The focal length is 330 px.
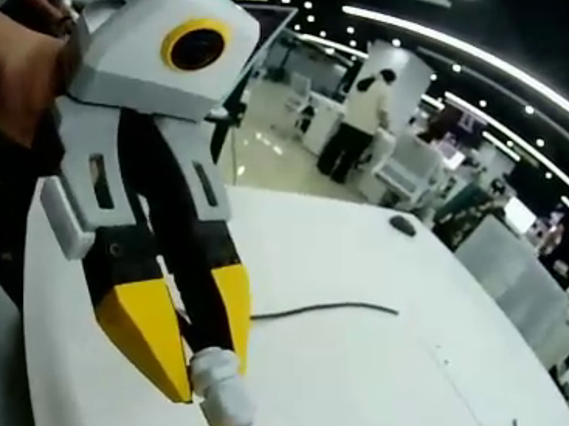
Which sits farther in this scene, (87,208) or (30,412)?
(30,412)

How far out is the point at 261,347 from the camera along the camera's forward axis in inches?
14.00

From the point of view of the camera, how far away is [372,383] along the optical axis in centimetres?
38.1

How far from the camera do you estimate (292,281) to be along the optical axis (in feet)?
1.622

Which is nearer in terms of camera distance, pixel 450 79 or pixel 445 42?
pixel 445 42

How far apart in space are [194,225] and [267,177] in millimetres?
2897

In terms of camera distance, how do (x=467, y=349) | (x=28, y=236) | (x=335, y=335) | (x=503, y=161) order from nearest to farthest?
(x=28, y=236) < (x=335, y=335) < (x=467, y=349) < (x=503, y=161)

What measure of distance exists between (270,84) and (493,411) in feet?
18.572

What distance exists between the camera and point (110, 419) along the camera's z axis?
0.206m

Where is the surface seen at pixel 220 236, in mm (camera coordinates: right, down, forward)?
(-28, 10, 145)

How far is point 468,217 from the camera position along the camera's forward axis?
2.310 meters

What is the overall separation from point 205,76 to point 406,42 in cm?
628.0

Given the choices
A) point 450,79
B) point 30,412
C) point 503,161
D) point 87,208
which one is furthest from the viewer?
point 450,79

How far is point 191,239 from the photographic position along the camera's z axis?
0.136 m

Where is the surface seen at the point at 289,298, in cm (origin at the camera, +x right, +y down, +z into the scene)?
(0.8, 12.1, 45.7)

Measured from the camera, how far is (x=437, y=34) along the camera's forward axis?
3874 mm

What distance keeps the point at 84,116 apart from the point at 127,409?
24.3cm

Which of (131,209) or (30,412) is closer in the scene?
(131,209)

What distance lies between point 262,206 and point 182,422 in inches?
18.68

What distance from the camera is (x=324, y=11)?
528.9cm

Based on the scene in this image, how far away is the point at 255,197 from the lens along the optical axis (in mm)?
686

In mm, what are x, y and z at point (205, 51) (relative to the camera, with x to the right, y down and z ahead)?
(-30, -70, 125)
